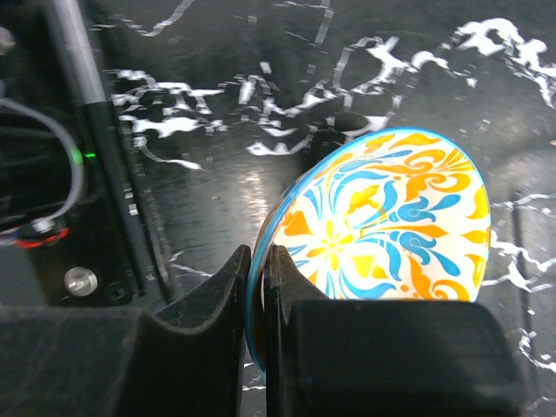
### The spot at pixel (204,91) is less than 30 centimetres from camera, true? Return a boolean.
True

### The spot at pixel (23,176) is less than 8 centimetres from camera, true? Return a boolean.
False

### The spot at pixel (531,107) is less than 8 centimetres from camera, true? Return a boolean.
False

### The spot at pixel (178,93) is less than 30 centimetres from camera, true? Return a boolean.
True

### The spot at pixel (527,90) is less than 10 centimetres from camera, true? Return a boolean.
False

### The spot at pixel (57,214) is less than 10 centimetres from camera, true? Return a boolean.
False

